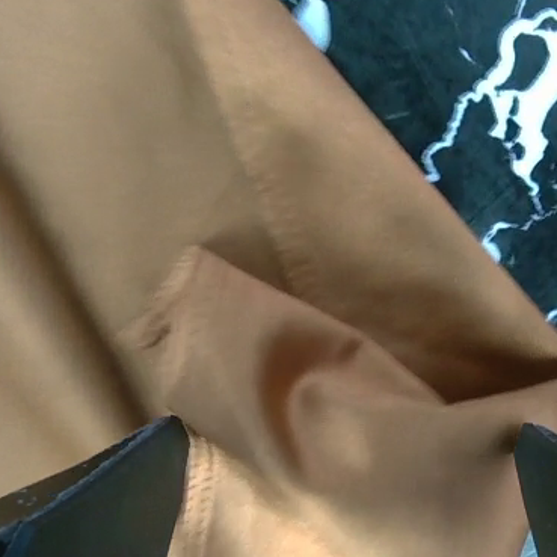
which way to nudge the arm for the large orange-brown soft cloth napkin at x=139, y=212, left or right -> Left
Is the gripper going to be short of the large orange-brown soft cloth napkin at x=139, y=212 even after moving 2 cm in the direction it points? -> Yep
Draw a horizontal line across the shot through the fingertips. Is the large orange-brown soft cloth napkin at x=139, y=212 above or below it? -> Above
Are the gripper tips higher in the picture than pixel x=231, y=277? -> Nope
